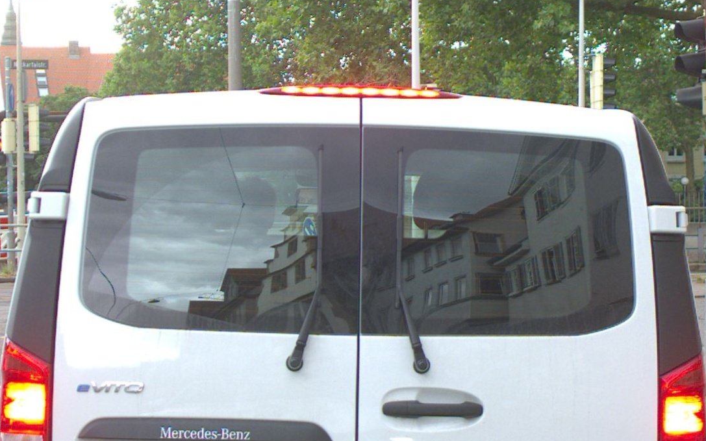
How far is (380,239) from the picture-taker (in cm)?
547

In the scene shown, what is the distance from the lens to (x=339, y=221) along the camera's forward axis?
217 inches

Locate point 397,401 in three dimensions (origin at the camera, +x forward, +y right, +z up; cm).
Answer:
(542, 11, -44)

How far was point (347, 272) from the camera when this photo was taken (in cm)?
546

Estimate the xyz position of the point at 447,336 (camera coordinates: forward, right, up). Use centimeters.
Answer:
(541, 23, -28)

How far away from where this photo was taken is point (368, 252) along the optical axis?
541 cm

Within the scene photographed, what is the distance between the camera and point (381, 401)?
542 cm

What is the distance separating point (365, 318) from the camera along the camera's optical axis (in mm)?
5374

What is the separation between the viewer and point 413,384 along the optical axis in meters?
5.43

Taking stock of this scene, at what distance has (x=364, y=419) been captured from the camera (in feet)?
17.9

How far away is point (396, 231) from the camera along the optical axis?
17.9 feet
